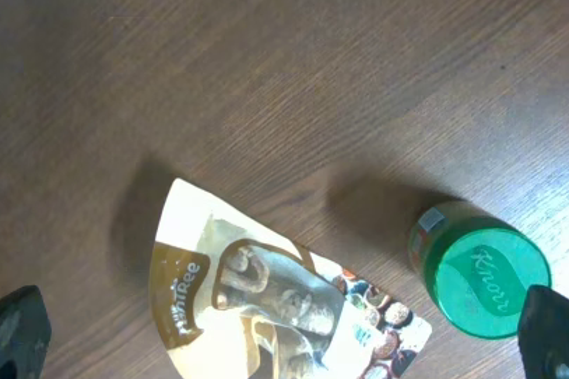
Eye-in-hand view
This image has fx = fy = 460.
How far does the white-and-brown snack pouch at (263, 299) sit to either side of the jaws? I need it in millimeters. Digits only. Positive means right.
-18
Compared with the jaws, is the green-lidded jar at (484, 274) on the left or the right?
right
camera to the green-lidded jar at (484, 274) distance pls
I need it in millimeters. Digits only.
254
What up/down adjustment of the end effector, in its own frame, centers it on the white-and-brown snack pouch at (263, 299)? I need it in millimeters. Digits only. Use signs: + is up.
-156
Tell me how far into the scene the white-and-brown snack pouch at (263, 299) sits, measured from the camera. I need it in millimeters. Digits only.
312
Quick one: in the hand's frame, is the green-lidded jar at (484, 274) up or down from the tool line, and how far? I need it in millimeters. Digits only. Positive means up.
-101
